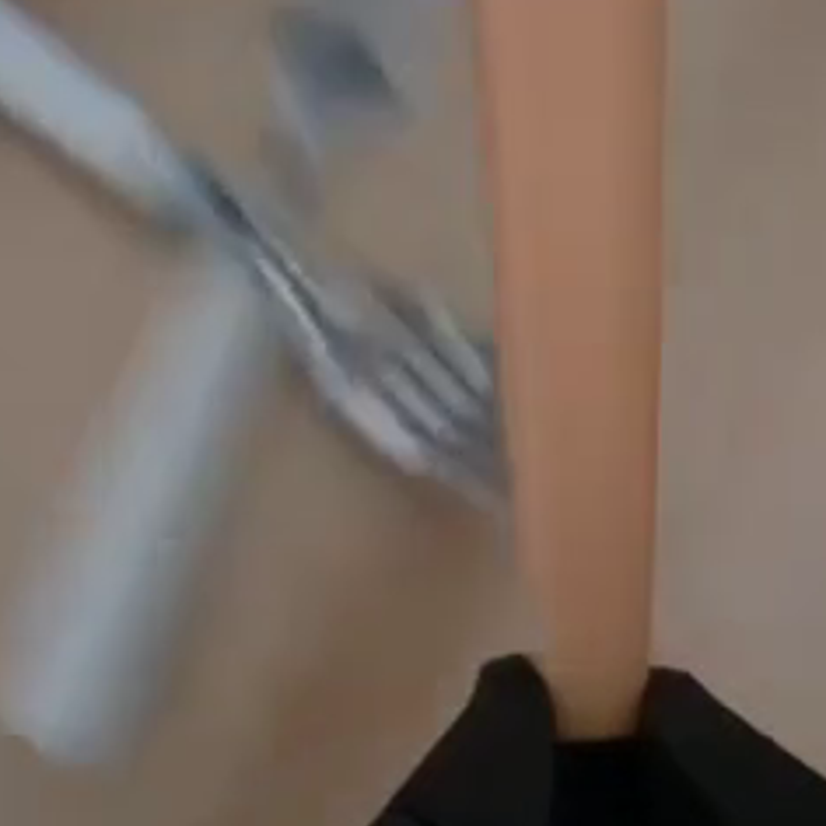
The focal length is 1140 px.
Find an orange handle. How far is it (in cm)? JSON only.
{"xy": [575, 71], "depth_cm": 7.6}
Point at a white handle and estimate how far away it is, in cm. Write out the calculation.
Pixel: (110, 596)
Endpoints: (53, 757), (230, 263)
Apparent size = √((230 − 53)² + (757 − 263)²) = 525 px
Actual size ≈ 8.6 cm
Depth = focal length × actual size ÷ apparent size = 1140 × 8.6 ÷ 525 = 18.7 cm
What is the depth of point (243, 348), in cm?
19.1
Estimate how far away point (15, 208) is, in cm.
19.5
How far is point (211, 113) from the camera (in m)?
0.202
